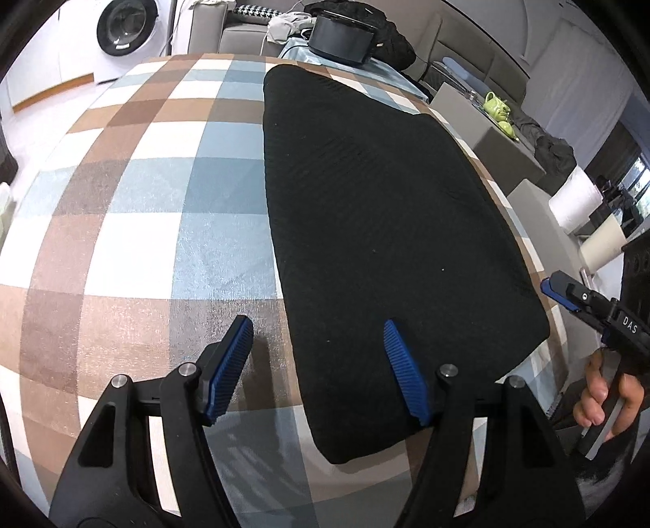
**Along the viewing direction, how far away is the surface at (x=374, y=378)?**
14.3 centimeters

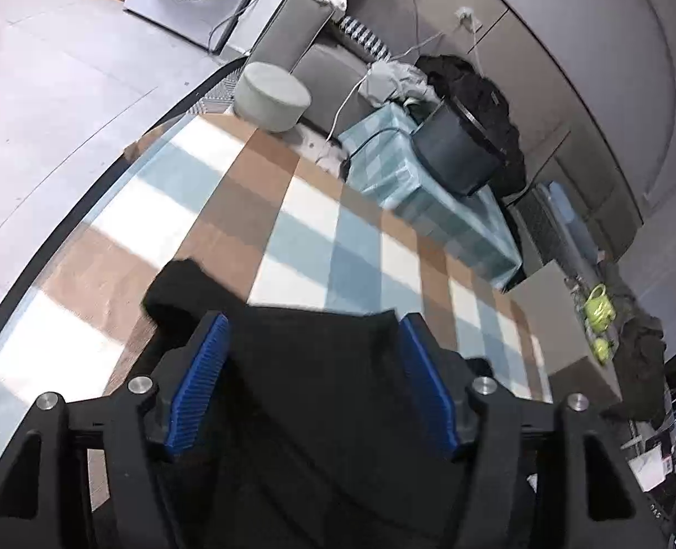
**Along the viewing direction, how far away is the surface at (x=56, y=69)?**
80.6 centimeters

